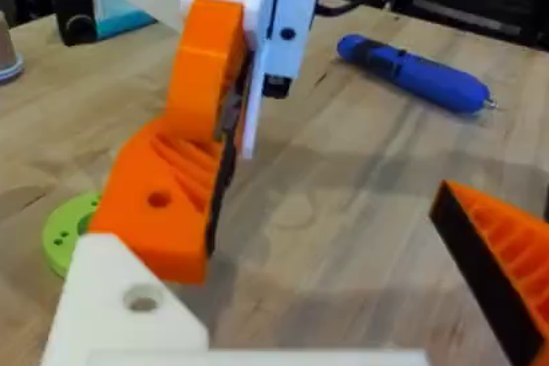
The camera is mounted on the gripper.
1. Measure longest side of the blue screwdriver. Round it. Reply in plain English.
I make the blue screwdriver about 8 inches.
